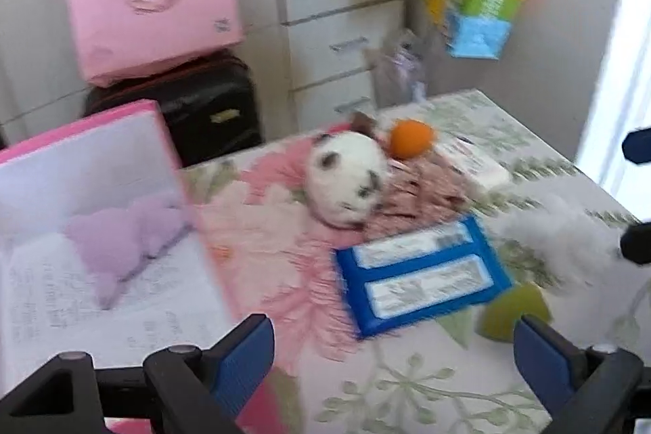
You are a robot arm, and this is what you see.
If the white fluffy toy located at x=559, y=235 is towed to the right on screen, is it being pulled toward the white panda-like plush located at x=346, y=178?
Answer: no
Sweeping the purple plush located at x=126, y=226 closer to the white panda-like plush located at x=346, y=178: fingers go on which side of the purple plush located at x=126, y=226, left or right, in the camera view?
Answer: left
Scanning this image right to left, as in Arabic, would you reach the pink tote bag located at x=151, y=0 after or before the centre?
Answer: after
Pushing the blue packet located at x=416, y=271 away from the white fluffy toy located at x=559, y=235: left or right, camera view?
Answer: left
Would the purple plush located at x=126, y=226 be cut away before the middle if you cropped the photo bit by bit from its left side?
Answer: yes
